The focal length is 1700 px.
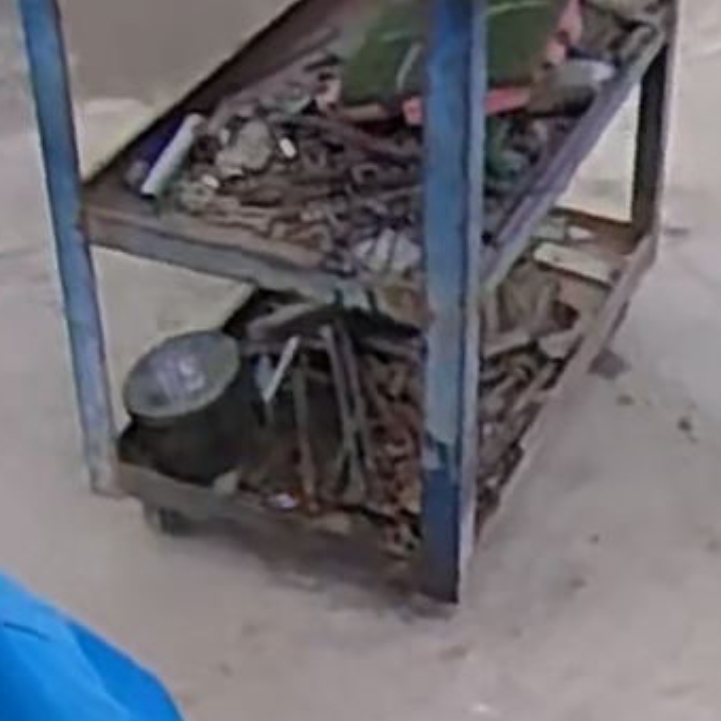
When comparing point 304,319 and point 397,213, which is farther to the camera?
point 304,319

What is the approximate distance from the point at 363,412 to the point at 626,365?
1.227 ft

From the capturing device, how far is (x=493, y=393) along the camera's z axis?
185.7cm

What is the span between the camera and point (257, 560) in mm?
1743

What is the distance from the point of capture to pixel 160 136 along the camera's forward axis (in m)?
1.698

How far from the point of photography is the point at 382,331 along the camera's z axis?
1900mm

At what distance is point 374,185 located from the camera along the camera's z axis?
5.285 feet

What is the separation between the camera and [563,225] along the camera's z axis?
205.1 cm

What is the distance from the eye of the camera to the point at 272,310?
1.802 metres

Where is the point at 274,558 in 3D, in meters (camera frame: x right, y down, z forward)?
(-0.086, 0.199, 1.726)

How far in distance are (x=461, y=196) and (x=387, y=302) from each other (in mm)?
118

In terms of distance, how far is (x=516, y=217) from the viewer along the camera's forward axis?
5.151ft

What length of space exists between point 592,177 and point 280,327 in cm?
62.3

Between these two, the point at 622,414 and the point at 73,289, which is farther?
the point at 622,414

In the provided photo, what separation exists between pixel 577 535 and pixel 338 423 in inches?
11.04

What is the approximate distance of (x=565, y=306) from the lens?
193.6 cm

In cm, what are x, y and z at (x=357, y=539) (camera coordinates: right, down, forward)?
(-0.3, 17.5, 166.9)

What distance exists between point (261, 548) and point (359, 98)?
0.462 m

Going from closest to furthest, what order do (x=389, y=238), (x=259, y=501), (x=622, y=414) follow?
(x=389, y=238), (x=259, y=501), (x=622, y=414)

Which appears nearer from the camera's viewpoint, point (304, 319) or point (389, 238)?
point (389, 238)

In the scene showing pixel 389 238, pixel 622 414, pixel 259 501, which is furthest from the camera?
pixel 622 414

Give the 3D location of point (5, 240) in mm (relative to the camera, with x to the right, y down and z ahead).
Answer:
(-492, -167, 2392)

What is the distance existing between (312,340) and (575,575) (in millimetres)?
387
